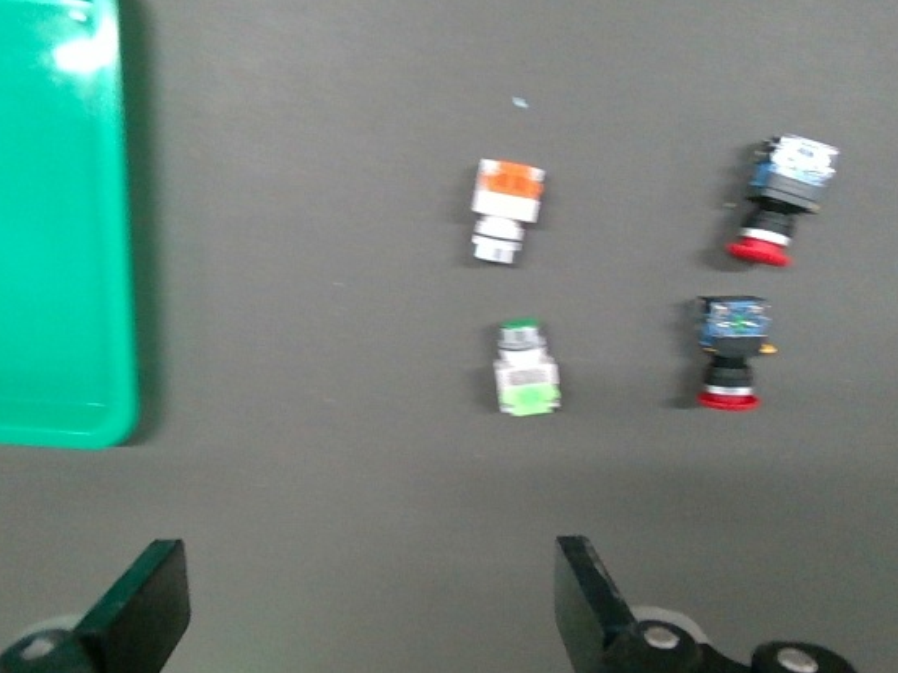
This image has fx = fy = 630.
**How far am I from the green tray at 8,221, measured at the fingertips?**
Roughly 42.1 centimeters.

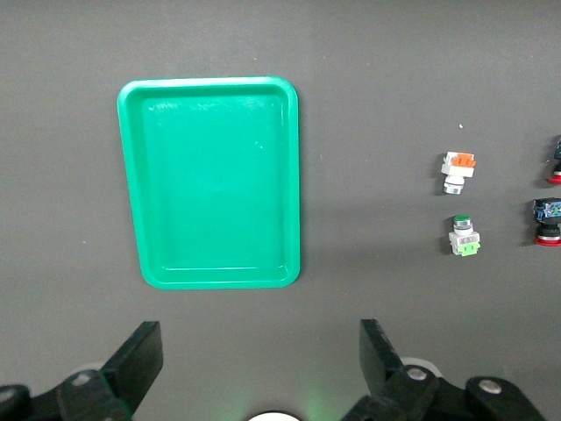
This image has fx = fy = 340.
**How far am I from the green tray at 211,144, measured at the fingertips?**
Roughly 41.8 centimeters.

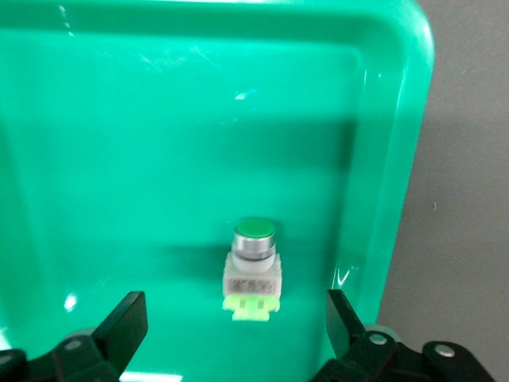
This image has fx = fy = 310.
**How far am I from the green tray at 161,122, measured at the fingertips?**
Roughly 11.8 centimeters.

